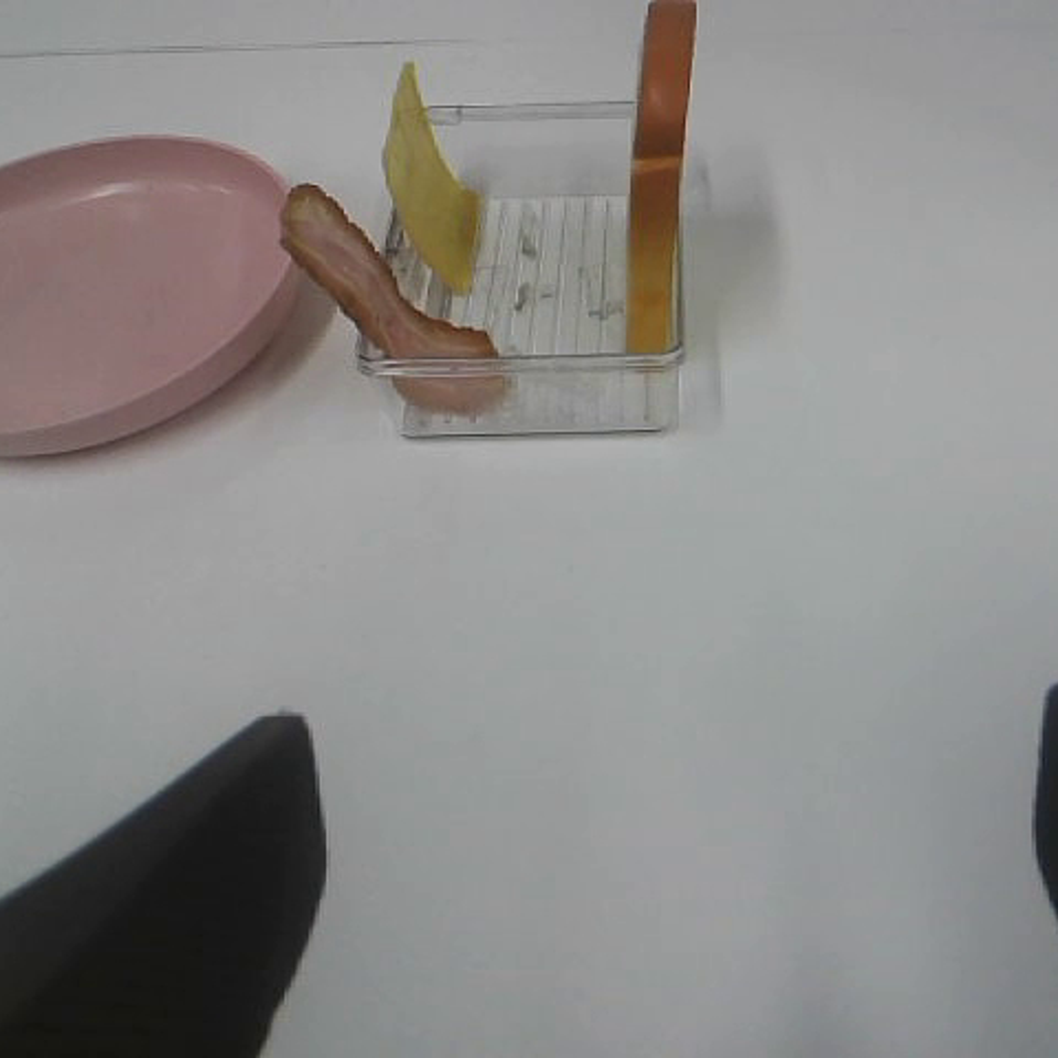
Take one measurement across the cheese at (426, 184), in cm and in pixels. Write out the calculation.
True size ≈ 8.6 cm
Edges: (390, 111), (473, 277)
Size in the image = √((473 − 390)² + (277 − 111)²) = 186 px
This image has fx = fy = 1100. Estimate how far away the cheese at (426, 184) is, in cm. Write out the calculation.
Distance = focal length × true size ÷ size in the image = 1100 × 8.6 ÷ 186 = 50.9 cm
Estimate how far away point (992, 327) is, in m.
0.510
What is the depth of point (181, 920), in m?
0.088
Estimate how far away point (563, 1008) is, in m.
0.326
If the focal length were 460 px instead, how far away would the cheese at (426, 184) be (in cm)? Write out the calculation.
Distance = focal length × true size ÷ size in the image = 460 × 8.6 ÷ 186 = 21.3 cm
